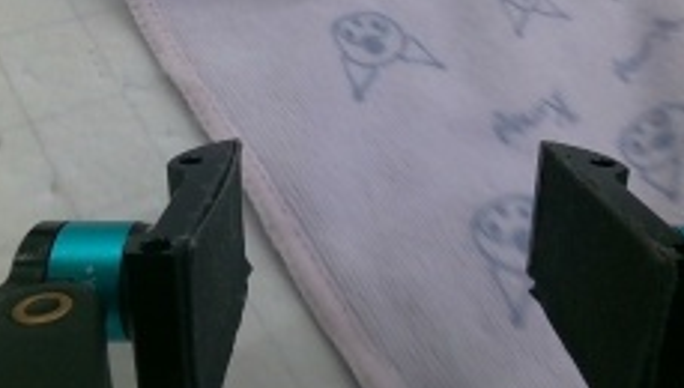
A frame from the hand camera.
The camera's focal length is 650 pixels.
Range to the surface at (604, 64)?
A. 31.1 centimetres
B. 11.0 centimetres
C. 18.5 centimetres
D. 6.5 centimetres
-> C.
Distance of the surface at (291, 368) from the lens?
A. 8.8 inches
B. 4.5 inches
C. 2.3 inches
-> B.
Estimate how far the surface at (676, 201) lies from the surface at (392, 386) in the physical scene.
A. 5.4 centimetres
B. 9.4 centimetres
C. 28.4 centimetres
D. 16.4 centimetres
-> B.
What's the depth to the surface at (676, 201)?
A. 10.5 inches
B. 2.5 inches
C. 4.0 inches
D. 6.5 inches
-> D.
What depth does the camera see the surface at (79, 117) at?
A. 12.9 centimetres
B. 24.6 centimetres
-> A.
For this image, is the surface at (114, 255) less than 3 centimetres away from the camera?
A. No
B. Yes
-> A.
